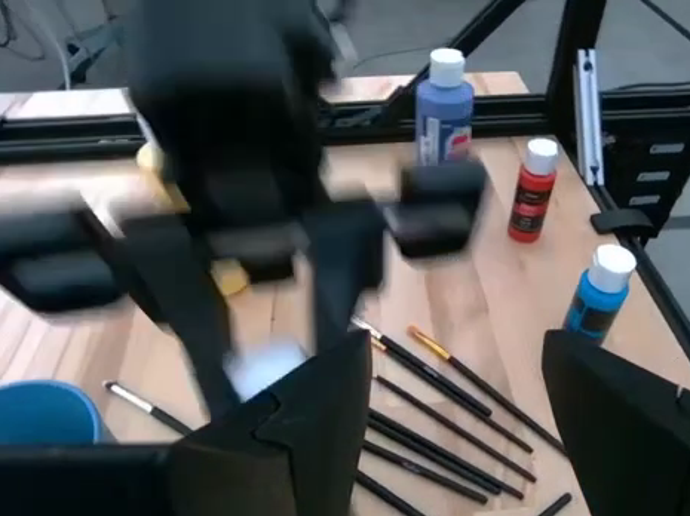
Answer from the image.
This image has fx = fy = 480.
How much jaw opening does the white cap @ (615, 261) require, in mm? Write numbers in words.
twenty-four millimetres
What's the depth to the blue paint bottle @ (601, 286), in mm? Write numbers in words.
three hundred twenty-four millimetres
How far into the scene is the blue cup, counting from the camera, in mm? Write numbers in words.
two hundred thirty millimetres
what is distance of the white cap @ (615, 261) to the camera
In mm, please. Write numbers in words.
three hundred seventeen millimetres
